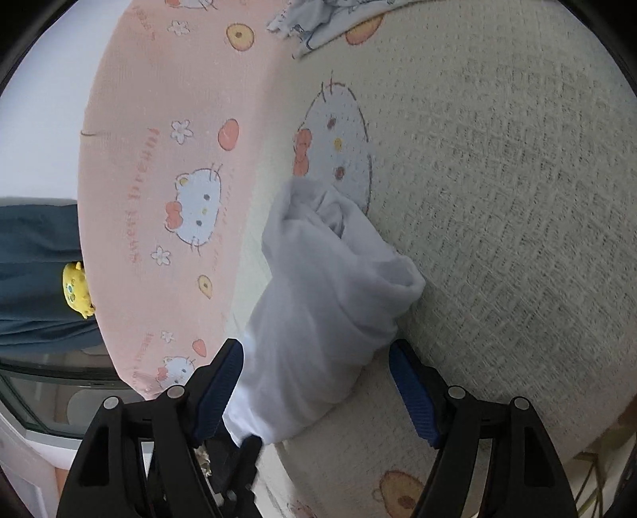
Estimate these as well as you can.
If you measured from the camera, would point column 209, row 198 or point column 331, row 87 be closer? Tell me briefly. Should be point column 331, row 87.
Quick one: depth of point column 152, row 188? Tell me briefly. 48.3 cm.
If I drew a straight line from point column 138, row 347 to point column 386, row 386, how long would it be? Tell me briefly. About 82.5 cm.
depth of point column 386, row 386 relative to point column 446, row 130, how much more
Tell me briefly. Point column 386, row 386 is farther by 3.7 cm.
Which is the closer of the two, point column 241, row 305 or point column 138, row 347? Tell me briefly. Point column 241, row 305 is closer to the camera.
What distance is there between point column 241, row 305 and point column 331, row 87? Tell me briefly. 34.6 cm or so.
